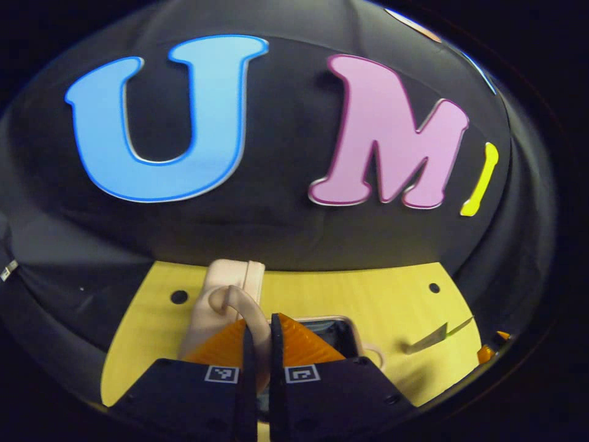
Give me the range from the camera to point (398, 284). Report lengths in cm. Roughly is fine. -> 59 centimeters
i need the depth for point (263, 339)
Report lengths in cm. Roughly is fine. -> 9 centimeters
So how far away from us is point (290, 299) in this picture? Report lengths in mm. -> 508 millimeters
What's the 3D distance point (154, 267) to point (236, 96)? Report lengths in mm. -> 591 millimeters
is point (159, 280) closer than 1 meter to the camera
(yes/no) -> yes
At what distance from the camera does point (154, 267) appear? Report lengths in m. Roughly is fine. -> 0.49 meters
